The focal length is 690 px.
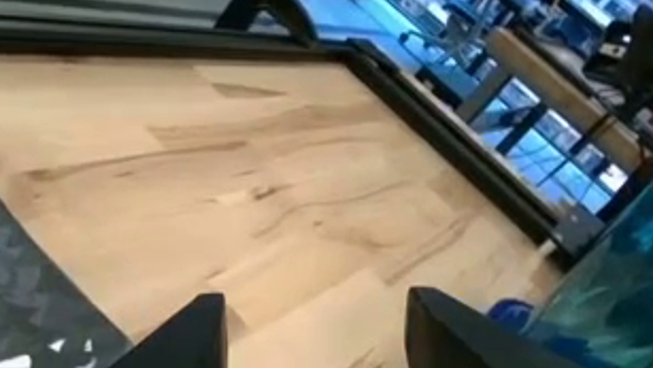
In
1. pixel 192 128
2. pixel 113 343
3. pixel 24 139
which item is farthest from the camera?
pixel 192 128

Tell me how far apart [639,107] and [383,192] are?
0.224 meters

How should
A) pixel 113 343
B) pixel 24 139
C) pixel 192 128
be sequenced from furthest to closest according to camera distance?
pixel 192 128 > pixel 24 139 > pixel 113 343

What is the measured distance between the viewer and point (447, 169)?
2.530 feet

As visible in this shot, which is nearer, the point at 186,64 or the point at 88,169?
the point at 88,169

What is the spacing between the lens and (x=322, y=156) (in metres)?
0.586

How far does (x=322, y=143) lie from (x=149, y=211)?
25.5cm

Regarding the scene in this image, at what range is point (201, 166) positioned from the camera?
44.9 cm

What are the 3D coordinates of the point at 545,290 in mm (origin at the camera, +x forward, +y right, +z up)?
(672, 203, -101)

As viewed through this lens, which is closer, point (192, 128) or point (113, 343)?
point (113, 343)

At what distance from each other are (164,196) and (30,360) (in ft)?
0.532

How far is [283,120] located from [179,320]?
511mm

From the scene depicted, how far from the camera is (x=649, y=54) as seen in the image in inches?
22.48

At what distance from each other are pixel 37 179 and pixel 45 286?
0.261 ft

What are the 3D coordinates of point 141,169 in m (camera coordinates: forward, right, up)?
(0.404, -0.112, 0.009)

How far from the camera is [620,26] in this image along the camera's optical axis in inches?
24.78

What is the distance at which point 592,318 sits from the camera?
431 millimetres

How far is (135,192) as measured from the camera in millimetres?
384

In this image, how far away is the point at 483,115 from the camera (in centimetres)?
249.9

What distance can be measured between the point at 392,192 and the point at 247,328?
293 mm

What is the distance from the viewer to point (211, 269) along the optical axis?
37.7cm

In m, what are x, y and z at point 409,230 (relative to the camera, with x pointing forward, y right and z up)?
(0.581, 0.066, -0.039)

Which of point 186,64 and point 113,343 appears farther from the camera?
point 186,64
